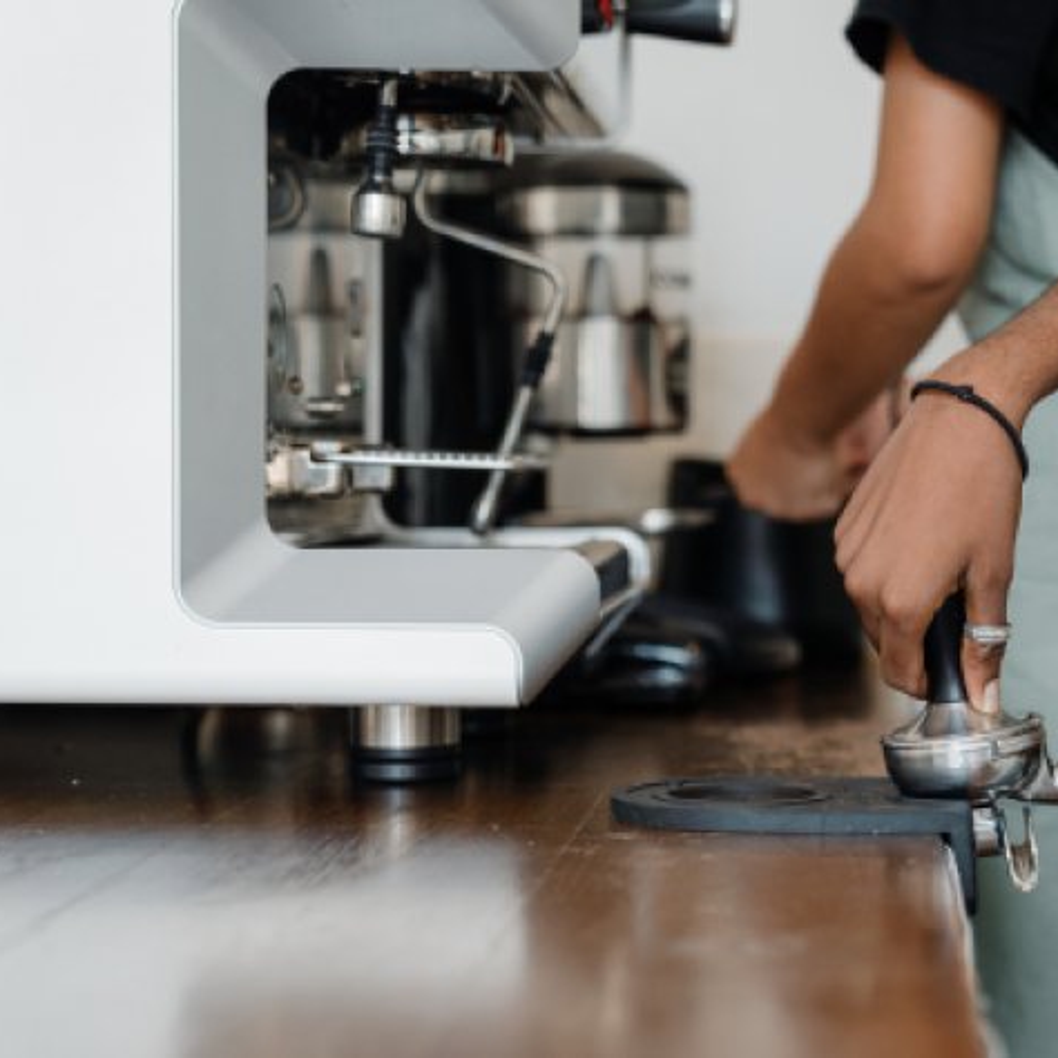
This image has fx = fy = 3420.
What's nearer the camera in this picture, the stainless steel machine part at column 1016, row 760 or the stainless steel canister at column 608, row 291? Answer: The stainless steel machine part
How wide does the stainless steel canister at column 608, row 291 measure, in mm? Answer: 139 mm
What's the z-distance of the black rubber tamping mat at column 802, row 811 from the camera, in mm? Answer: 1579 mm
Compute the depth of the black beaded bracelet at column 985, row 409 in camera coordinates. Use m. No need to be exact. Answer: 1.68 m
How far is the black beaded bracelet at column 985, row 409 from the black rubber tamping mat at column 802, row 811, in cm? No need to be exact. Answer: 23 cm
